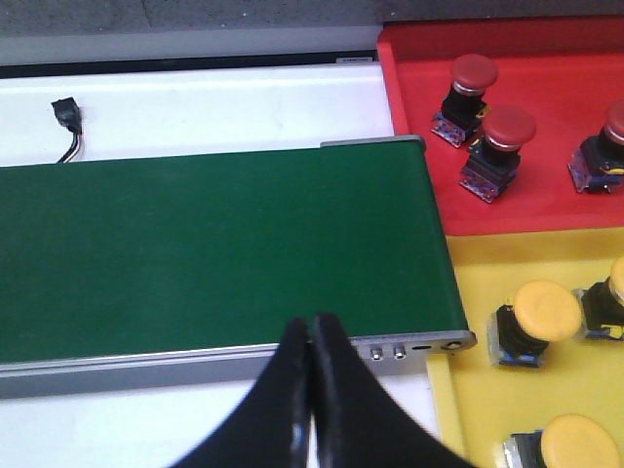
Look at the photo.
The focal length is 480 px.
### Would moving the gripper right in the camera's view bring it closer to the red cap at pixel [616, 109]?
Yes.

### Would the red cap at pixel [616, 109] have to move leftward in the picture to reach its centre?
Yes.

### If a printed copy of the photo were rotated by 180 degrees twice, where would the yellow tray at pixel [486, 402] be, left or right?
Right.

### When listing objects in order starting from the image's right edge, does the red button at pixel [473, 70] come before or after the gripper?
Before.

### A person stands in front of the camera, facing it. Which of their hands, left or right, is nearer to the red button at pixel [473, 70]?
Left.

